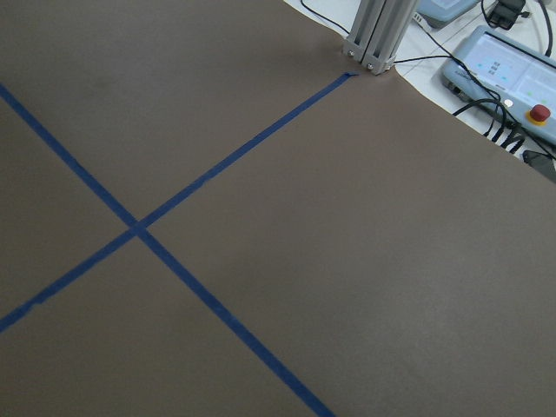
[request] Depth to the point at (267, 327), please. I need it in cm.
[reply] 34.4 centimeters
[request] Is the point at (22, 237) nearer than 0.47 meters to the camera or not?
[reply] yes
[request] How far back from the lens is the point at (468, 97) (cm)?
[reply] 69.5 centimeters
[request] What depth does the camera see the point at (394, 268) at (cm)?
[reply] 39.5 centimeters
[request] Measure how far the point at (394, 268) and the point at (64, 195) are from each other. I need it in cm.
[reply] 32.5 centimeters
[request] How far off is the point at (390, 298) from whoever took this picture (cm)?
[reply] 37.7 centimeters
